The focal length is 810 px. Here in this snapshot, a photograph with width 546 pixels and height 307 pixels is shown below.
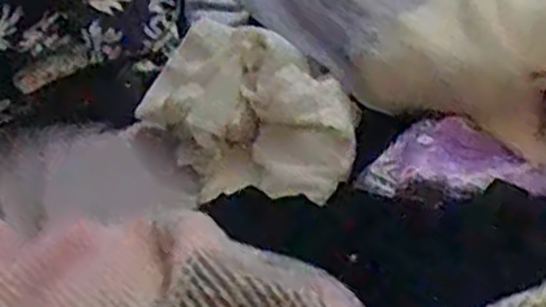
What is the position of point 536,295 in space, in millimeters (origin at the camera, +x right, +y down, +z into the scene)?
(66, 36, 200)

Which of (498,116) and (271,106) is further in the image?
(271,106)

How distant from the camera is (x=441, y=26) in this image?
2.519 ft

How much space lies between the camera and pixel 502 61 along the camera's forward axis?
73.7cm

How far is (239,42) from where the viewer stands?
0.853 meters

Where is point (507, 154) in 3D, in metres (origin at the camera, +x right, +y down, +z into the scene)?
(0.206, 0.001, 0.706)

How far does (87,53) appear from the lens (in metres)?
0.884

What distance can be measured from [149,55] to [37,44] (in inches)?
4.69

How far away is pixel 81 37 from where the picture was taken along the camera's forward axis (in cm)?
88.0

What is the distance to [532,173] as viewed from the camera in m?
0.689

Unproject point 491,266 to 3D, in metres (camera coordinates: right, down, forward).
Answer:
(0.177, 0.091, 0.647)

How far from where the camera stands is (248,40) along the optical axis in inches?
33.34

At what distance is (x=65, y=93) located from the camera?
879 millimetres

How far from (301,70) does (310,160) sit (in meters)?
0.094

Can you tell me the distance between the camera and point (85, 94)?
0.888 m

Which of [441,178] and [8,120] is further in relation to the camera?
[8,120]

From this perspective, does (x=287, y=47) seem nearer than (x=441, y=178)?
No

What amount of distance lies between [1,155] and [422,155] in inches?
17.38

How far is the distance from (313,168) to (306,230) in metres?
0.104

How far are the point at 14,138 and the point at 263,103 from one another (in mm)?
263

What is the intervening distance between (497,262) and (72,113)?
479 millimetres
